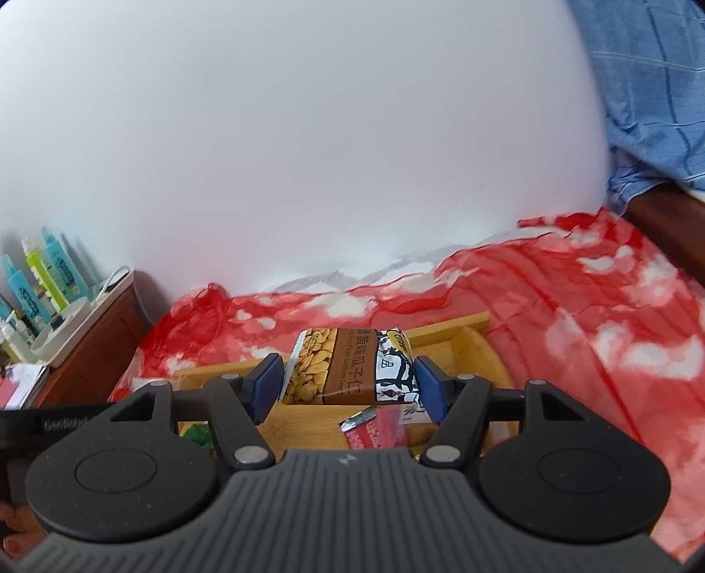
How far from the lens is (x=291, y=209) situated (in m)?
0.53

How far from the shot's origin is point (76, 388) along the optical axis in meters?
0.38

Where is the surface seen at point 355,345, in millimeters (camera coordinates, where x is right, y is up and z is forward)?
(3, -30, 150)

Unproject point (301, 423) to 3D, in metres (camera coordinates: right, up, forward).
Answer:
(-0.043, -0.129, 0.274)

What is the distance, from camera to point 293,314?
1.516ft

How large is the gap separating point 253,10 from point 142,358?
24.58 inches

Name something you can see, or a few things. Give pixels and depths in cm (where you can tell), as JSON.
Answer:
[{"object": "green packet", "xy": [196, 434]}, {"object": "brown sunflower-seed packet", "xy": [348, 368], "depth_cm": 13.8}, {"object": "wooden nightstand", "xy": [102, 335], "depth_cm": 46.4}, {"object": "red wrapper", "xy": [375, 430], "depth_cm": 23.0}]

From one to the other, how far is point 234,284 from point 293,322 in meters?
0.24

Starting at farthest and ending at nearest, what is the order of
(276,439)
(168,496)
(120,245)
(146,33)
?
(120,245)
(146,33)
(276,439)
(168,496)

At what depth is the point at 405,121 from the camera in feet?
1.46

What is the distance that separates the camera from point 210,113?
45.0 cm

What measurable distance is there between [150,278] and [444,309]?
23.92 inches

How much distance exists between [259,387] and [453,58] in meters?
0.49

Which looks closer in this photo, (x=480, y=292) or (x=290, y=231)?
(x=480, y=292)

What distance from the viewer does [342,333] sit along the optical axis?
0.16 meters

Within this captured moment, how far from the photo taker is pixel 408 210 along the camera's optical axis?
0.52m

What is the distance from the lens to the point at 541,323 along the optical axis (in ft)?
0.93

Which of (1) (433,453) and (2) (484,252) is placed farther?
(2) (484,252)
